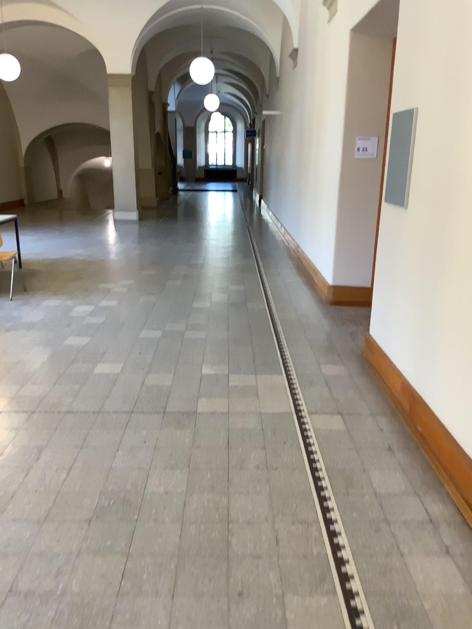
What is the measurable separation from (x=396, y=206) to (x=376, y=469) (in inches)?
68.2

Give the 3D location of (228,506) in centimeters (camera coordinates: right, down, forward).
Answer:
(-3, 91, 240)

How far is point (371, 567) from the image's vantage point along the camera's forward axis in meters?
2.05

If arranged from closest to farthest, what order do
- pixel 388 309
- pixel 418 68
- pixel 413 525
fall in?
pixel 413 525 < pixel 418 68 < pixel 388 309

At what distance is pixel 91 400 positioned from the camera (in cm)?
340

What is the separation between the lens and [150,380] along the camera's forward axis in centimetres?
370

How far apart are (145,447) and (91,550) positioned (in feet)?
2.59

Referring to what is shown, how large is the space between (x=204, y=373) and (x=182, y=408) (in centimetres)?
55

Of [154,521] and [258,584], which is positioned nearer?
[258,584]

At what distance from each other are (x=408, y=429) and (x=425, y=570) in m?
1.09

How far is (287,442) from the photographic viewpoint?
2930 millimetres

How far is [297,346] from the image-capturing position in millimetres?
4355

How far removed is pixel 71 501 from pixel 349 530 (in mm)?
1252

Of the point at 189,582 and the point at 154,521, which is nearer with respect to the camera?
the point at 189,582

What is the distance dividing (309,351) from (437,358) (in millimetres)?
1544

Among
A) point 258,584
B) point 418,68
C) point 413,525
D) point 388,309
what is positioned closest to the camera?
point 258,584

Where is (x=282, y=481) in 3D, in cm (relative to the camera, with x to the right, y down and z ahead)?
(24, 86, 258)

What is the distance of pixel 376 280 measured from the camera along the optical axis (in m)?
3.89

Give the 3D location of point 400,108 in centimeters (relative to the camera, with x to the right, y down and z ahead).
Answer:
(108, -130, 341)

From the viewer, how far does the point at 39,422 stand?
311 centimetres

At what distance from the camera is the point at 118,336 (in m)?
4.51

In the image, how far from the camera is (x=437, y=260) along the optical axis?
280cm
